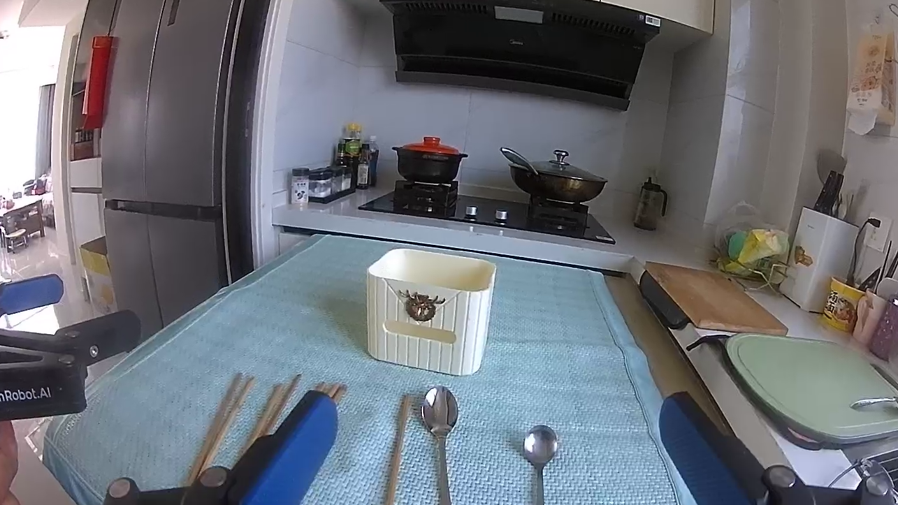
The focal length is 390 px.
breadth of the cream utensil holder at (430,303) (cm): 15.9
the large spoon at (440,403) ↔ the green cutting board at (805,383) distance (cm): 50.8
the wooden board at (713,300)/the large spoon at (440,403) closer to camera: large spoon
